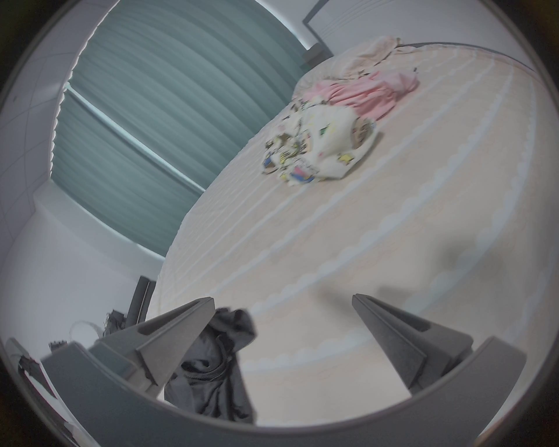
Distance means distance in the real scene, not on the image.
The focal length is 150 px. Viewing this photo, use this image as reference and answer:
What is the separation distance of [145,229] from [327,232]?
2547mm

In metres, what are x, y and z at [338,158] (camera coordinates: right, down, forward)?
(0.084, -0.092, 0.194)

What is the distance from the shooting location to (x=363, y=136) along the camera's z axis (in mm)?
184

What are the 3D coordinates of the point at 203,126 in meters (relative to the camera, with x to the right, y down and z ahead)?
(-0.713, -0.920, 1.185)

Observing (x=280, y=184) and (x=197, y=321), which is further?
(x=280, y=184)

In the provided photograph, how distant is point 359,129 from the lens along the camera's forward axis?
17.0 centimetres

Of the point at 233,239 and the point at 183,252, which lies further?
the point at 183,252

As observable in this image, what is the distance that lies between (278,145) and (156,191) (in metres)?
1.835

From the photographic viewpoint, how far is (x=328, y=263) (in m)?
0.162

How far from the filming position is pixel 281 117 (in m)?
0.802

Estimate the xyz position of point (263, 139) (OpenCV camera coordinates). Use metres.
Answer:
(-0.081, -0.448, 0.733)

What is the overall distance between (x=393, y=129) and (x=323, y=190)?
0.162 meters

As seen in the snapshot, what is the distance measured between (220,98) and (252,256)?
4.925ft

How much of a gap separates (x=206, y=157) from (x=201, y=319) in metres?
1.662

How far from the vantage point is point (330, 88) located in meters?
0.226

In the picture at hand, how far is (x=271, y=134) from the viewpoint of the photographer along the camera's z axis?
401 millimetres

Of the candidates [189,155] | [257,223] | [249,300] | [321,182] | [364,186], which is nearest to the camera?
[364,186]

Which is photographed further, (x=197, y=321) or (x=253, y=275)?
(x=253, y=275)

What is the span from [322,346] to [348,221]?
139 mm

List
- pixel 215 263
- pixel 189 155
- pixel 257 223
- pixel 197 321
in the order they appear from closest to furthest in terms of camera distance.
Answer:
1. pixel 197 321
2. pixel 257 223
3. pixel 215 263
4. pixel 189 155

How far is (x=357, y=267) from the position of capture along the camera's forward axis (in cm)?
13.8

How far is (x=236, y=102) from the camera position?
111.4cm

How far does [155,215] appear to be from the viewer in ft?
5.433
